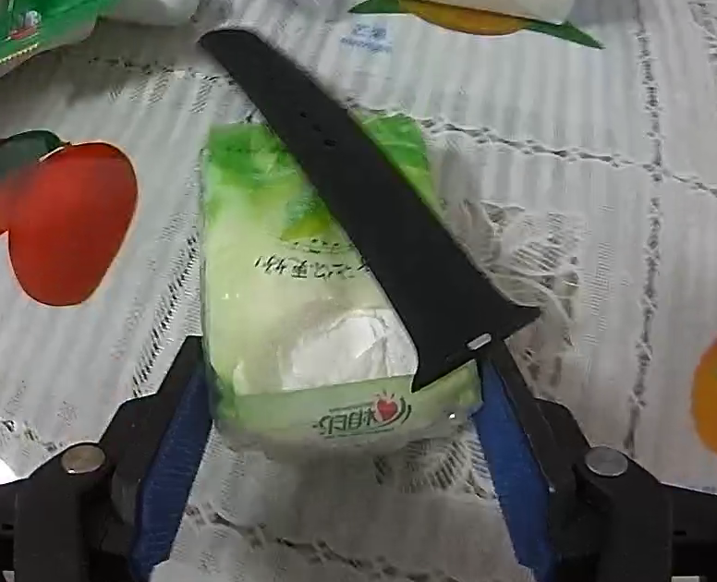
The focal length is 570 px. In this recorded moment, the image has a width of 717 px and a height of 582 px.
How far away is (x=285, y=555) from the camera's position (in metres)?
0.12

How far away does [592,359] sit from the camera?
0.14 meters

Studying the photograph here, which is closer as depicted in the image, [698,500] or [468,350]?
[698,500]

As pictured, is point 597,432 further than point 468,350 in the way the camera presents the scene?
Yes

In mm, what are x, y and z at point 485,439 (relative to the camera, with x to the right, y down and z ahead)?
(25, 29, 107)

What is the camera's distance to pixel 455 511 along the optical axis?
0.411 feet

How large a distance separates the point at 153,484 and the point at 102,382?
7.0 cm

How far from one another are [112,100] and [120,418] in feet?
0.40

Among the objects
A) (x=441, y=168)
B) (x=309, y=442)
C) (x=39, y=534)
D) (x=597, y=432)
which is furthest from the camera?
(x=441, y=168)

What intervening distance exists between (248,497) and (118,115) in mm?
122

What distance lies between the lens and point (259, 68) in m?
0.15

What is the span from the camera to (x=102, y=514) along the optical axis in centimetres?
7.1

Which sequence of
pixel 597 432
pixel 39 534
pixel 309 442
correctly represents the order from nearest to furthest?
pixel 39 534 < pixel 309 442 < pixel 597 432

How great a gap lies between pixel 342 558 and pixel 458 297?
0.07 meters

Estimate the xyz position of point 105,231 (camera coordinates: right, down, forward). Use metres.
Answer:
(-0.072, -0.015, 0.151)

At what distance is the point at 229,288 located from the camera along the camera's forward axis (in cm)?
10.9

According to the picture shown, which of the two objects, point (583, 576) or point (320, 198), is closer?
point (583, 576)

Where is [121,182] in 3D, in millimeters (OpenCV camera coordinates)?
(-70, -31, 157)

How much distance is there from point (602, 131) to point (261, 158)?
0.346 feet

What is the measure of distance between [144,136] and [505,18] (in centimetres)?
12.8

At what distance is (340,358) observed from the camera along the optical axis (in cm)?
10.2

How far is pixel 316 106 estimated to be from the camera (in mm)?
134

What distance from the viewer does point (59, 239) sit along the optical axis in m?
0.15
